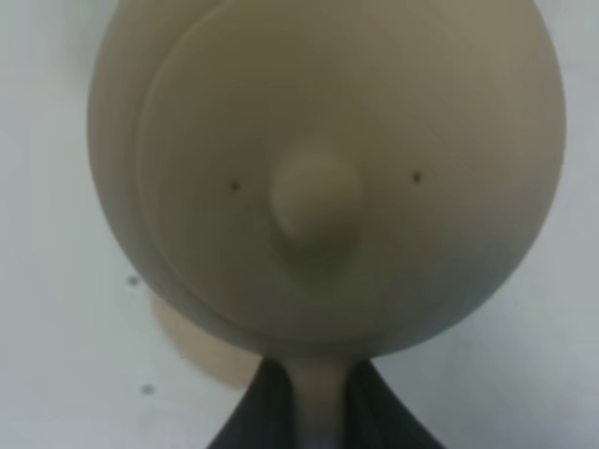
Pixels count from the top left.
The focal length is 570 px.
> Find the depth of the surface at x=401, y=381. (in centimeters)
It's 28.1 centimetres away.
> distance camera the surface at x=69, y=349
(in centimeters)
37.2 centimetres.
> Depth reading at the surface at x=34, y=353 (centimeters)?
Around 38.7 centimetres.
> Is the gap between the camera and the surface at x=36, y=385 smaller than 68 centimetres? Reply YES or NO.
YES
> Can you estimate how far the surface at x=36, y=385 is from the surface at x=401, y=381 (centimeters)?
Best guess: 26.3 centimetres.
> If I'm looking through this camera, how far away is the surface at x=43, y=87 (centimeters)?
Around 30.7 centimetres.
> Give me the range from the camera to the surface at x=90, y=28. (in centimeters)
About 28.2 centimetres.
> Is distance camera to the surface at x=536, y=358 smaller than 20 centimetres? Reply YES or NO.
NO
